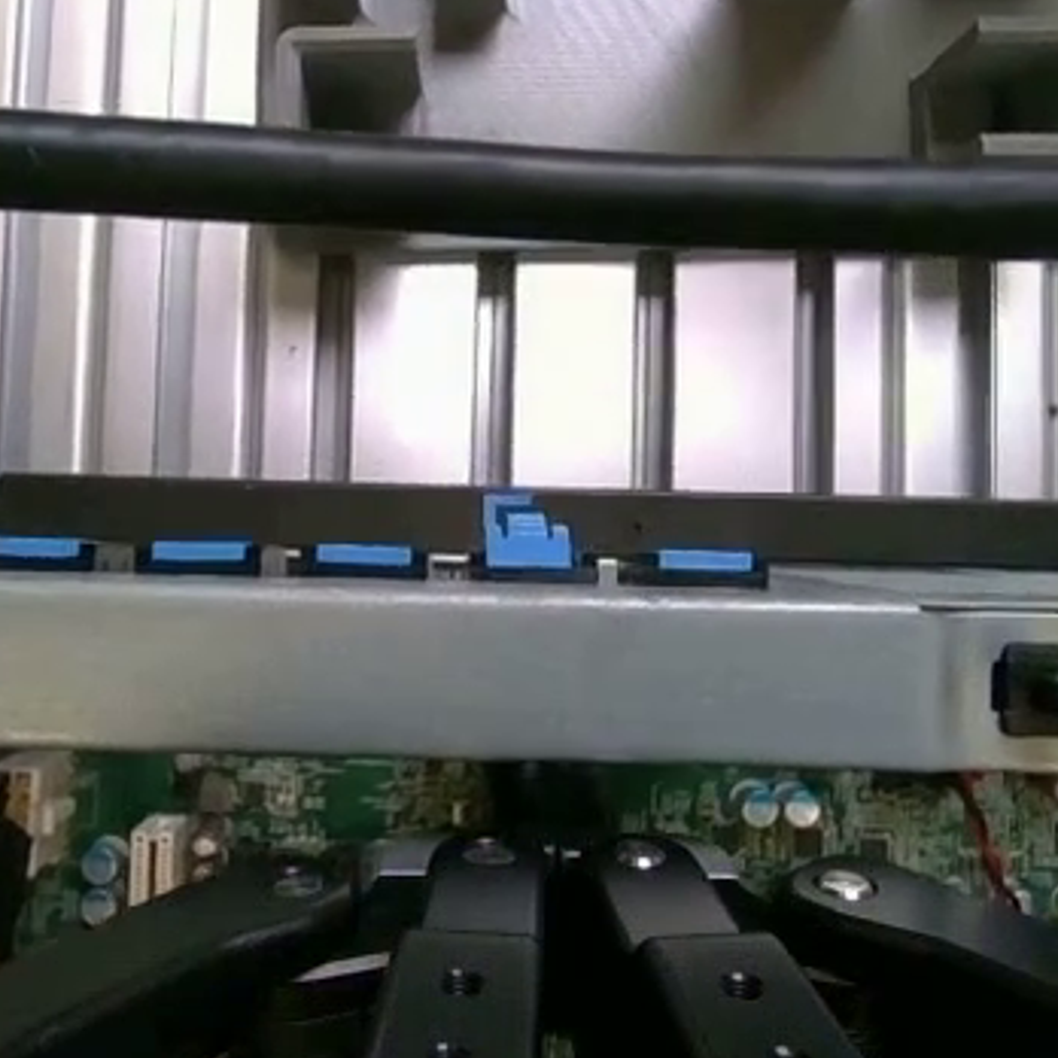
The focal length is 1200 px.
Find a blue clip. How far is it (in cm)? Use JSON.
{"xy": [524, 542], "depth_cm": 15.3}
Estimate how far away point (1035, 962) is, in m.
0.093
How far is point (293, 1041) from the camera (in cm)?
10.1
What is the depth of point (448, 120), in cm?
29.1
